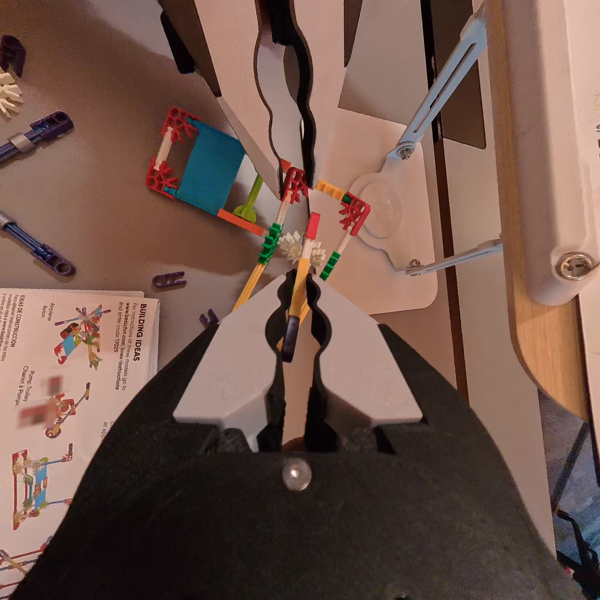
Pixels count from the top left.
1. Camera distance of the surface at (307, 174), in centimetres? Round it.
17
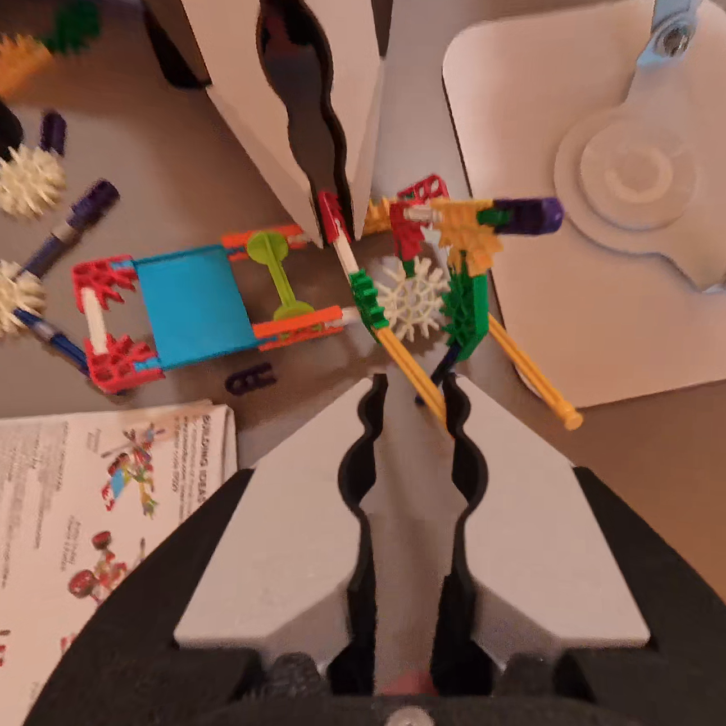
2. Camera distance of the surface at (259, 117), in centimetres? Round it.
18
